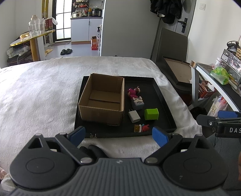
I need the actual distance from the pink doll at (133, 92) to the cardboard box at (102, 99), not the on-screen one. Answer in centimetres. Answer: 14.2
Estimate, in the real 3D scene, the distance from the white charger at (134, 117) to the black tray at (164, 105). Answer in centimetres. Answer: 17.5
Check whether the green cube at (151, 114) measures more than 3 cm from side to side. Answer yes or no. Answer: yes
I'd like the distance from the camera to the pink doll at (133, 92). Answer in centimetres. Answer: 50.2
